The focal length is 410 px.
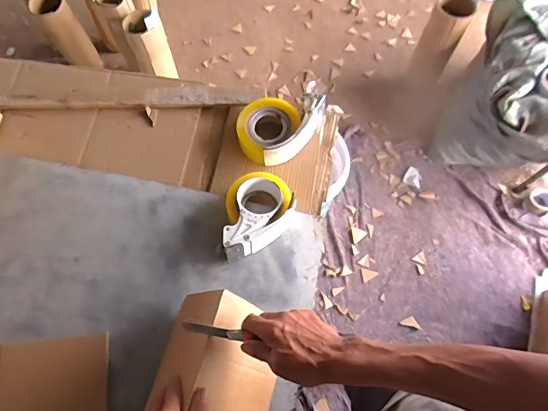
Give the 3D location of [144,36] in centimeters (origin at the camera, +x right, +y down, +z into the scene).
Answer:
(-44.8, -57.4, 142.3)

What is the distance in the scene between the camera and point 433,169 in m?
1.699

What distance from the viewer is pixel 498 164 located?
1.644 meters

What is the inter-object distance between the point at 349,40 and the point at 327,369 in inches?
73.19

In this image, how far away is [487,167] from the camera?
1676mm

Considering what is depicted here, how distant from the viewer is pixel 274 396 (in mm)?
644

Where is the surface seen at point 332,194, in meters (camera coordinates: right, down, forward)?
(0.189, -0.031, 1.366)

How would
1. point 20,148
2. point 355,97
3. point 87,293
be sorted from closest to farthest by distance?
point 87,293
point 20,148
point 355,97

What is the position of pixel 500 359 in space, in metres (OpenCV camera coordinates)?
(0.215, 0.148, 0.396)

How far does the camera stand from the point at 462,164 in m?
1.672

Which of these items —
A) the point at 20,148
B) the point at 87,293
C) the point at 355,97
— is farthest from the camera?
the point at 355,97

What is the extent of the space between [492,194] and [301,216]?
1.171 meters

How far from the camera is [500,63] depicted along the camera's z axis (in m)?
1.510

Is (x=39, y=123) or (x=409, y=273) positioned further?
(x=409, y=273)

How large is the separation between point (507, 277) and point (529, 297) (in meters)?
0.094

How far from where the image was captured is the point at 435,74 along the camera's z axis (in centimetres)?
171.9

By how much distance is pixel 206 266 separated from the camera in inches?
28.59

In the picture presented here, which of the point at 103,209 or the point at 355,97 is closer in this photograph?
the point at 103,209

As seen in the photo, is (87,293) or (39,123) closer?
(87,293)

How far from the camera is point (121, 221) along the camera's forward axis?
743mm

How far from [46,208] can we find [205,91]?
1.273ft

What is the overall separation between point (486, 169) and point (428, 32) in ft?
1.866

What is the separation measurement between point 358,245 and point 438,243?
0.288 m
